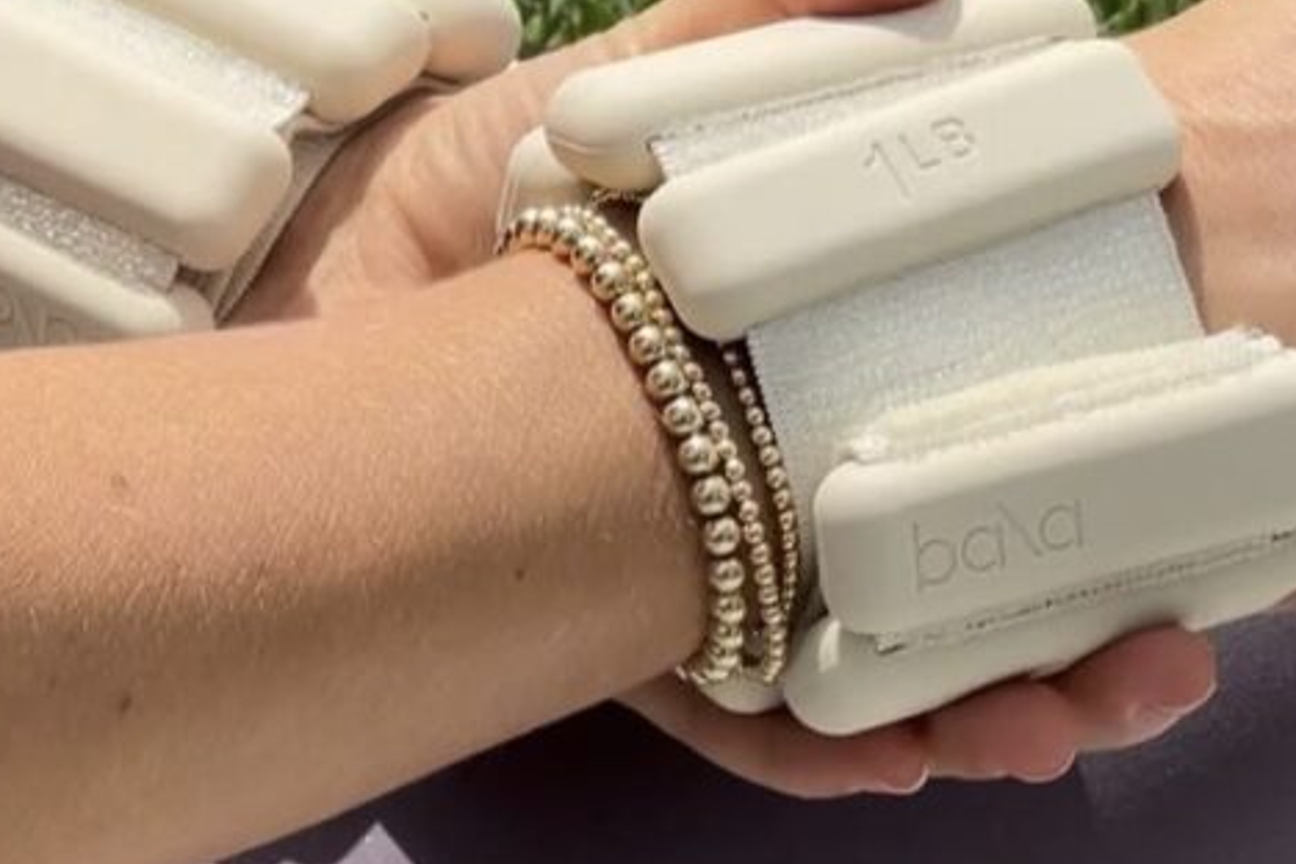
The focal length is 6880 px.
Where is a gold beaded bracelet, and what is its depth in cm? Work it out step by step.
Position in the image: (688, 438)
Edges: (582, 206), (774, 679)
Size in pixels = sqrt((774 - 582)**2 + (679 - 206)**2) = 510 px
Real size ~ 6.3 cm
Depth = focal length * real size / size in pixels = 6880 * 6.3 / 510 = 85.0 cm
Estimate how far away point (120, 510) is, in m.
0.795
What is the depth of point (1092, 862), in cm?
89.0
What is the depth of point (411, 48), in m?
0.966
